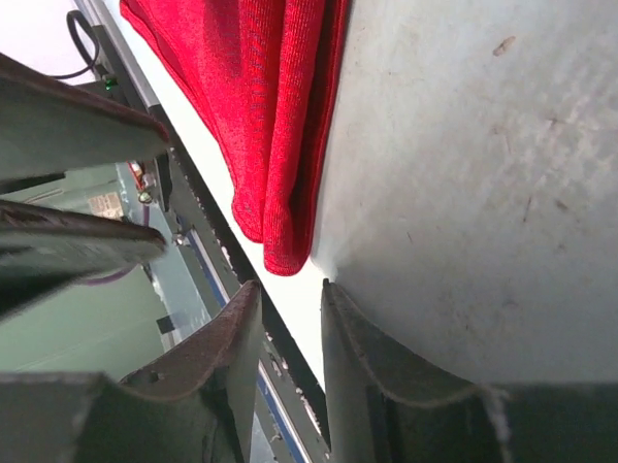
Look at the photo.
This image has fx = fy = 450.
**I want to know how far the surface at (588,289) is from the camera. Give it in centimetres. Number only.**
6.8

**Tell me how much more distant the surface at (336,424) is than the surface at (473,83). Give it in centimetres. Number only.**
2.6

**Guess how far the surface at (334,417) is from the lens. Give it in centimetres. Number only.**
10.8

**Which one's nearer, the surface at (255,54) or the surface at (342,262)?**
surface at (255,54)

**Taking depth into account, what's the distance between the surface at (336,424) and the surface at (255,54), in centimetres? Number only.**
9.0

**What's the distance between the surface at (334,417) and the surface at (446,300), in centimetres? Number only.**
3.9

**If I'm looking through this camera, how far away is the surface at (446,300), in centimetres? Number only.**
9.9

